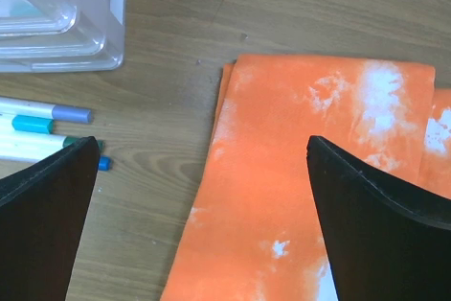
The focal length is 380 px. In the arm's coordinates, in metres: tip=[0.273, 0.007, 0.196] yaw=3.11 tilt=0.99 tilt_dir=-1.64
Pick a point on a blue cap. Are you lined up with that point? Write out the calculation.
Blue cap: pixel (23, 123)
Going straight down, the gripper lands at: (198, 142)
Offset right in the picture ≈ -0.148 m
Offset up in the picture ≈ 0.017 m
Picture right, in the arm's axes = (cos(yaw), sin(yaw)) = (cos(3.11), sin(3.11)) = (-1.000, 0.032)
Picture up, in the arm's axes = (-sin(yaw), cos(yaw)) = (-0.032, -1.000)
Move = offset right · picture right + offset up · picture up = -0.148 · (-1.000, 0.032) + 0.017 · (-0.032, -1.000) = (0.147, -0.022) m
New position = tip + move = (0.273, 0.007) + (0.147, -0.022) = (0.420, -0.015) m
Length of the move = √(0.147² + (-0.022)²) = 0.149 m
Lined up (within 0.02 m)? 0.149 ≥ 0.02, so no
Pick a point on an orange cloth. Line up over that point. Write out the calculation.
Orange cloth: pixel (250, 264)
Going straight down, the gripper lands at: (198, 142)
Offset right in the picture ≈ 0.040 m
Offset up in the picture ≈ -0.100 m
Picture right, in the arm's axes = (cos(yaw), sin(yaw)) = (cos(3.11), sin(3.11)) = (-1.000, 0.032)
Picture up, in the arm's axes = (-sin(yaw), cos(yaw)) = (-0.032, -1.000)
Move = offset right · picture right + offset up · picture up = 0.040 · (-1.000, 0.032) + (-0.100) · (-0.032, -1.000) = (-0.037, 0.101) m
New position = tip + move = (0.273, 0.007) + (-0.037, 0.101) = (0.236, 0.108) m
Length of the move = √((-0.037)² + 0.101²) = 0.108 m
Lined up before moving (within 0.02 m)? 0.108 ≥ 0.02, so no
